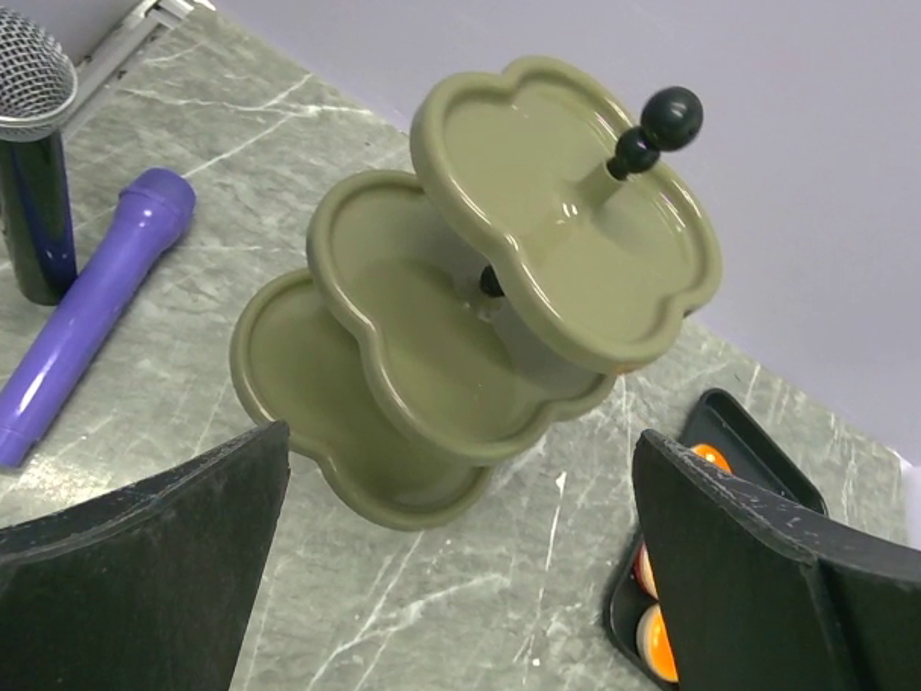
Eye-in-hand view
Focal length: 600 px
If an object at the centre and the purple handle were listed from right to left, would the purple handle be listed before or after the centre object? after
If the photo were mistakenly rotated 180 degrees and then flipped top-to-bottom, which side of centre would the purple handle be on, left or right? right
